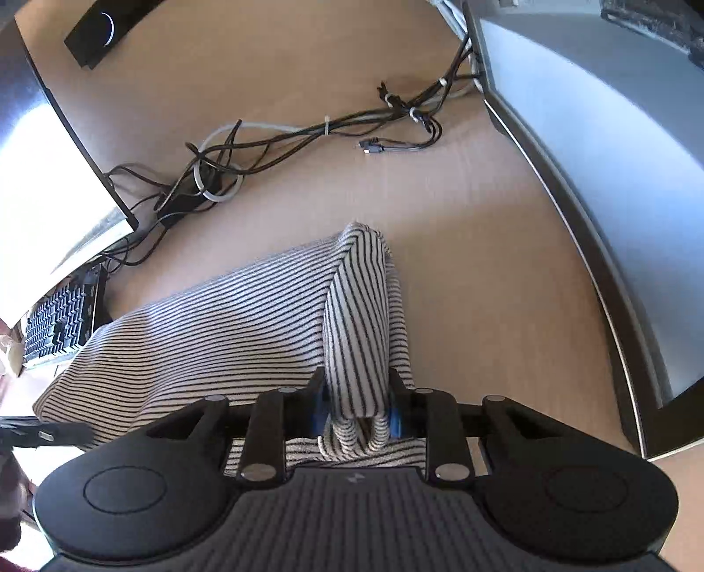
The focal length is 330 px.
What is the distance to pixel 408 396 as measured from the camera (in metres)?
0.098

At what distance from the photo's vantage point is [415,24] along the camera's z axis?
0.205 metres

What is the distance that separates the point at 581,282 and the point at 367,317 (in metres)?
0.116

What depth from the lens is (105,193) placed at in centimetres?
23.1

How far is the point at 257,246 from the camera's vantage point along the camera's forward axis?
26.8cm

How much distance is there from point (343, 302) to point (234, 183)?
0.310 metres

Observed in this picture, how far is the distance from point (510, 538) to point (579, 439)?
1.42 inches

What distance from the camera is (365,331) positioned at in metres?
0.129

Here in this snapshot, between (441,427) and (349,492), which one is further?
(441,427)

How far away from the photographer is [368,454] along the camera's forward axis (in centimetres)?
11.8

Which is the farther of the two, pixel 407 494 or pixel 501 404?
pixel 501 404

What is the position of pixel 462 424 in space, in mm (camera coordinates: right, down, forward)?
(25, 30, 76)

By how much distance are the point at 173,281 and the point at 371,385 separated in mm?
270

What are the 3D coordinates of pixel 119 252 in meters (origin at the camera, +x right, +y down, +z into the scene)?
(-0.377, -0.079, 0.402)

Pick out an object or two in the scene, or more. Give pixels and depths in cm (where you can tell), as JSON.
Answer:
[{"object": "large silver-faced monitor", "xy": [616, 185]}, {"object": "striped garment", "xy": [211, 335]}, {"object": "pale wooden tabletop", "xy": [484, 273]}, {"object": "fabric", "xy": [359, 317], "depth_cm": 13.2}, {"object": "dark-framed monitor", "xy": [44, 167]}]

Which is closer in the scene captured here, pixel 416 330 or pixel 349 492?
pixel 349 492

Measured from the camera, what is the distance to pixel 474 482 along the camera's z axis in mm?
54

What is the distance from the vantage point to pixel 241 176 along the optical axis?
0.363m
